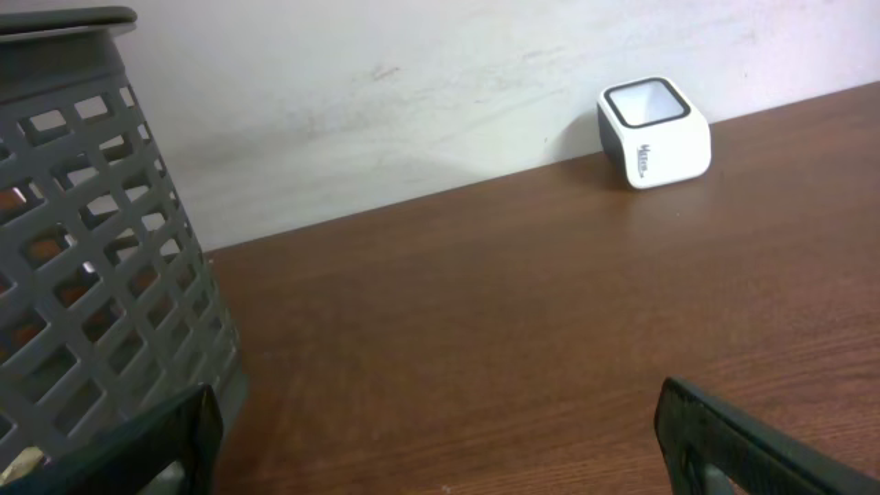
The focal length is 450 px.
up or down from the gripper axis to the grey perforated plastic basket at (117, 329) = Down.
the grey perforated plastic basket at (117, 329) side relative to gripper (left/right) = Left.
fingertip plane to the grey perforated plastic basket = 12.4 cm.
